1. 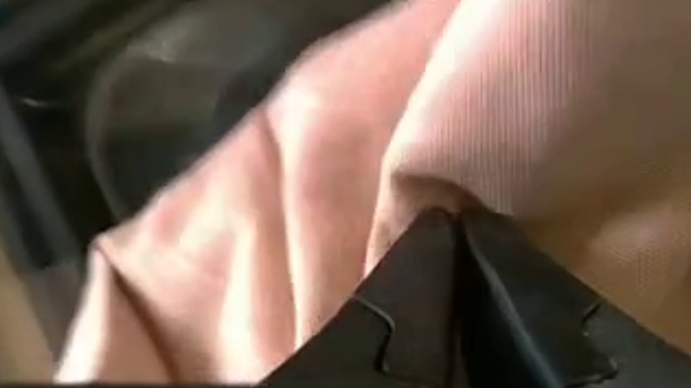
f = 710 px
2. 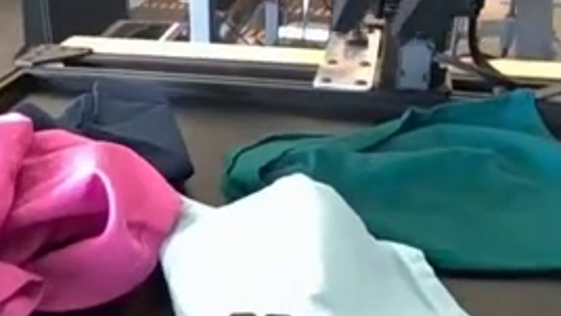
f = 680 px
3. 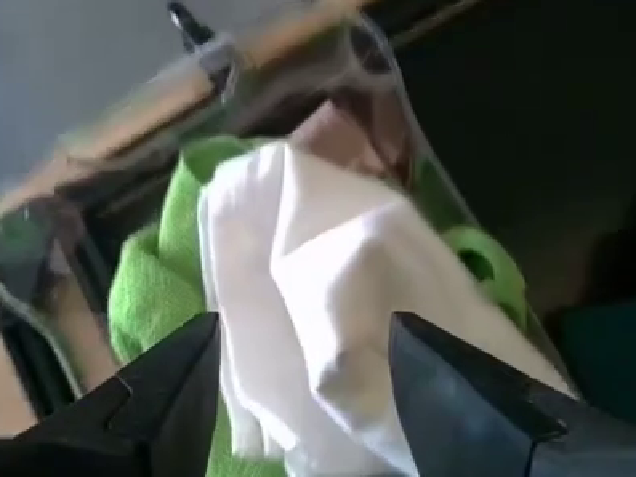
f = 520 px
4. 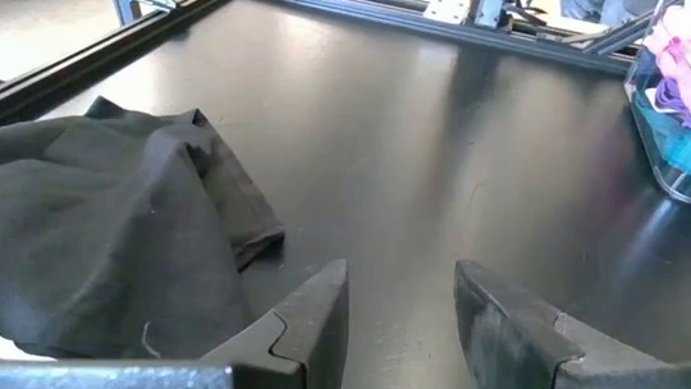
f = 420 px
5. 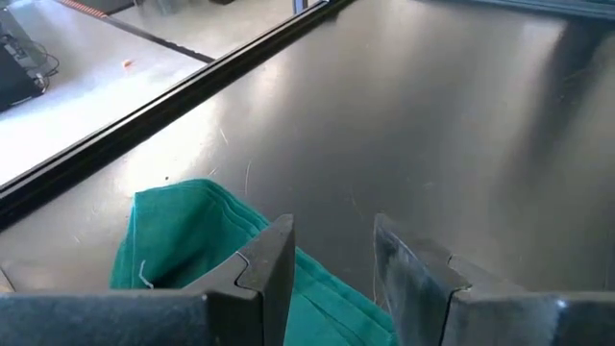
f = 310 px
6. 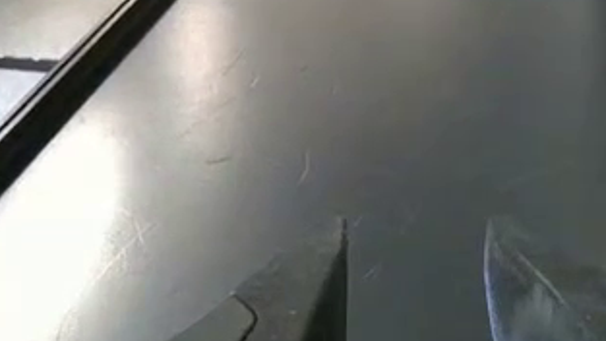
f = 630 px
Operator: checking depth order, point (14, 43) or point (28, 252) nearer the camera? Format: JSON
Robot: {"value": "point (28, 252)"}
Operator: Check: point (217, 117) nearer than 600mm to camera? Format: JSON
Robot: {"value": true}
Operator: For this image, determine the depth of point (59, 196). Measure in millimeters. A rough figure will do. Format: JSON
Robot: {"value_mm": 429}
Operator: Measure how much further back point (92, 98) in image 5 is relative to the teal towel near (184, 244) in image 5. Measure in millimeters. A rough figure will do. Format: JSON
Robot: {"value_mm": 1976}
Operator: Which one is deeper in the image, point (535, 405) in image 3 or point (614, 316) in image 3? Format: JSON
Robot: {"value": "point (614, 316) in image 3"}
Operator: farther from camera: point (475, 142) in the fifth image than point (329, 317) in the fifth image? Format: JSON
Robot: {"value": true}
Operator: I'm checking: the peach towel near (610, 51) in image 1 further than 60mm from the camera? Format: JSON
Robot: {"value": true}
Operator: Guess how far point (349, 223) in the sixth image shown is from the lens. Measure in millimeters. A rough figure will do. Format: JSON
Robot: {"value_mm": 324}
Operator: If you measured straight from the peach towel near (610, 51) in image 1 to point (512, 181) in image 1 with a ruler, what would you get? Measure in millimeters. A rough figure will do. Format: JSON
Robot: {"value_mm": 25}
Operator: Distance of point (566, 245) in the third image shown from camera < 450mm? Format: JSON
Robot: {"value": true}
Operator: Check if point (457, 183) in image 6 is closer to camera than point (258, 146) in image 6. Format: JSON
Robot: {"value": true}
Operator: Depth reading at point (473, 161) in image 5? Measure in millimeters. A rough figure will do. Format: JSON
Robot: {"value_mm": 288}
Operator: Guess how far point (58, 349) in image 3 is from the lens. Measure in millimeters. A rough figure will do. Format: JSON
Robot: {"value_mm": 284}
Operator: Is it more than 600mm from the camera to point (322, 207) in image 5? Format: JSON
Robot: {"value": false}
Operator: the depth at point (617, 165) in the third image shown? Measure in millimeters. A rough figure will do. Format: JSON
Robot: {"value_mm": 271}
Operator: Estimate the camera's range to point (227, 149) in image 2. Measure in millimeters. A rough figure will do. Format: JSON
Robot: {"value_mm": 540}
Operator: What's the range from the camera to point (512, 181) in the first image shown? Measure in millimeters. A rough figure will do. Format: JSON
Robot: {"value_mm": 105}
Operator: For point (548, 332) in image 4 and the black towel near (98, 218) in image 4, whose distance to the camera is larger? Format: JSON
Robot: {"value": "black towel near (98, 218) in image 4"}
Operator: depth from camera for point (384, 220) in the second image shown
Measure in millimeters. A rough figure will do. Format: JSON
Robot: {"value_mm": 425}
